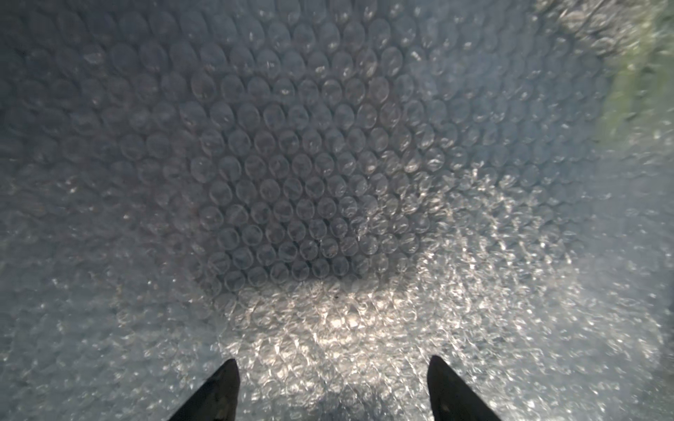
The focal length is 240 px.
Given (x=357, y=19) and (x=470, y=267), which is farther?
(x=470, y=267)

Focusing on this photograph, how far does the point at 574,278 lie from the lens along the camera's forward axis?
0.134 metres

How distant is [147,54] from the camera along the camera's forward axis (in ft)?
0.278

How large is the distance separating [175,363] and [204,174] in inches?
3.40

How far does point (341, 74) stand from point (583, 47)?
11.3 cm

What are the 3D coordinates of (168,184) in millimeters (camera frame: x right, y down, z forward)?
(-67, -12, 95)

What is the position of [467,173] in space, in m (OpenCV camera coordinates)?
(0.063, -0.019, 0.111)

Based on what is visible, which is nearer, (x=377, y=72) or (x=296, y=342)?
(x=377, y=72)

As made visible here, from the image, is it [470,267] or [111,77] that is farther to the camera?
[470,267]

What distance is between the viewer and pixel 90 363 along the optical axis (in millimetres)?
105

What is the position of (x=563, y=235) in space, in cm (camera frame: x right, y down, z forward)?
(12.3, 1.0, 12.6)

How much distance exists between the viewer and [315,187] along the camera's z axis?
10.4cm

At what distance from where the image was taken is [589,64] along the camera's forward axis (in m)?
0.109

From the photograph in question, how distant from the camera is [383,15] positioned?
0.303 feet

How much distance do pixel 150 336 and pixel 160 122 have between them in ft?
0.290

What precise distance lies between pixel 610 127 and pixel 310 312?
17.2 centimetres

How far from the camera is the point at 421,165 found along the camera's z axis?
107mm

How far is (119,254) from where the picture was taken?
0.321 feet

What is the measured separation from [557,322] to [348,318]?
0.127 meters

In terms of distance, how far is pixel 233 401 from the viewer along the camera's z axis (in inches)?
3.42

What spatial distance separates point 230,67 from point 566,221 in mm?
175
